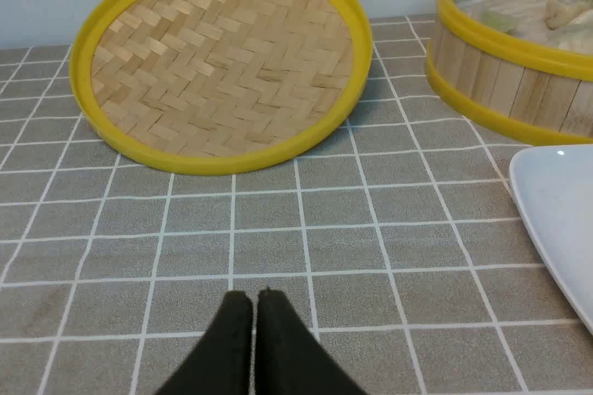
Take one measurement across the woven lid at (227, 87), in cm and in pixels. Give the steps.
Physical size: about 25.2 cm
Opposite edges: (72, 87), (364, 87)
Size in pixels = 364 - 72 = 292 px
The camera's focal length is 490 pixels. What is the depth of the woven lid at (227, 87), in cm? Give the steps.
Depth = focal length * physical size / size in pixels = 490 * 25.2 / 292 = 42.3 cm
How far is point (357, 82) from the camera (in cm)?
40.8
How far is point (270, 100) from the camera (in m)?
0.43
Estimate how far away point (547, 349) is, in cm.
25.5
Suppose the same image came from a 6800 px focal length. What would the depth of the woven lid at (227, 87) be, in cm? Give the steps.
Depth = focal length * physical size / size in pixels = 6800 * 25.2 / 292 = 586.8 cm
